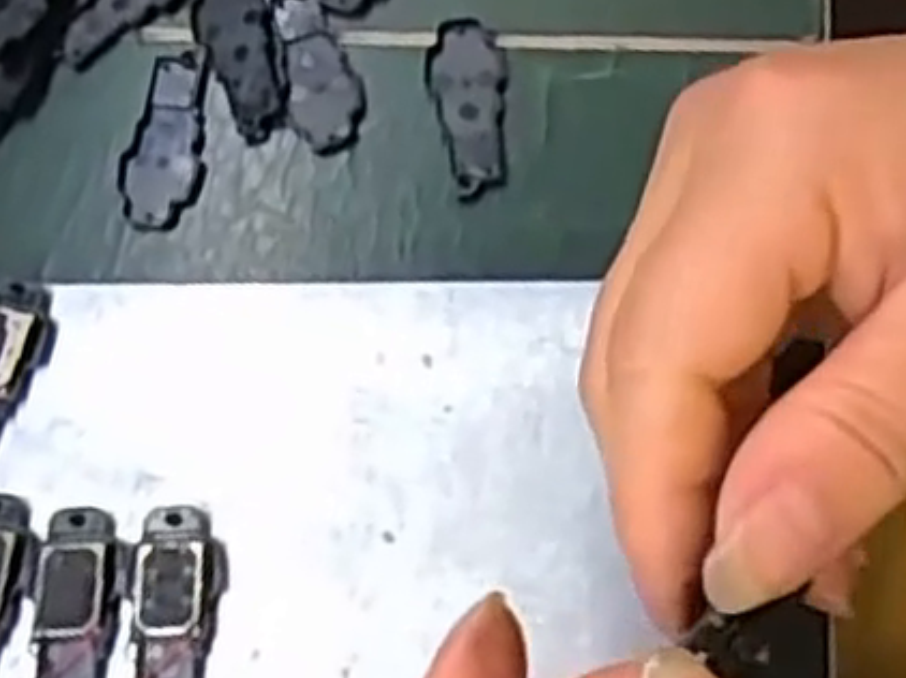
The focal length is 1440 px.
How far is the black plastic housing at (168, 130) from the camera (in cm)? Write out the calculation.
Endpoints: (164, 55), (159, 232)
Real span ≈ 3.7 cm
Span in pixels = √((164 − 159)² + (232 − 55)²) = 177 px
Distance = focal length × real span ÷ span in pixels = 1440 × 3.7 ÷ 177 = 30.1 cm
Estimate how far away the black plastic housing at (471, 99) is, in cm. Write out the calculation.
Endpoints: (465, 18), (465, 202)
Real span ≈ 3.9 cm
Span in pixels = 202 − 18 = 184 px
Distance = focal length × real span ÷ span in pixels = 1440 × 3.9 ÷ 184 = 30.5 cm
